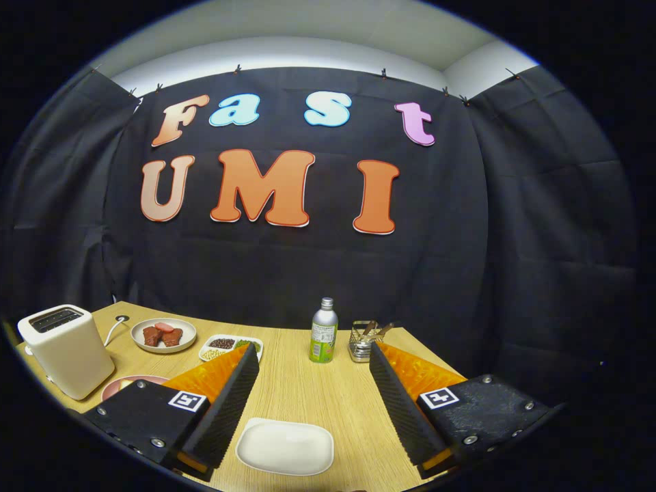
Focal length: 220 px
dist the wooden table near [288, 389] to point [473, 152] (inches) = 46
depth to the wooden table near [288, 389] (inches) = 15
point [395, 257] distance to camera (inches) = 32
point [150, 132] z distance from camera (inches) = 29
